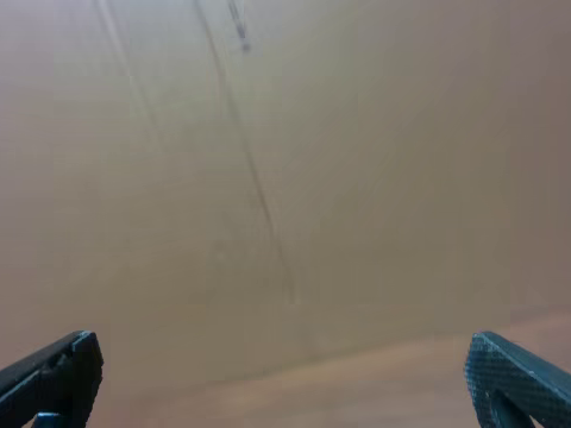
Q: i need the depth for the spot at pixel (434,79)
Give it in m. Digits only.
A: 0.563
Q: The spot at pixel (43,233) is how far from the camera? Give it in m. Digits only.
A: 0.684
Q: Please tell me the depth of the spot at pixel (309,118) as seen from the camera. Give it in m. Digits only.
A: 0.595
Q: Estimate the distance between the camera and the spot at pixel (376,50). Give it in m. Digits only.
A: 0.563
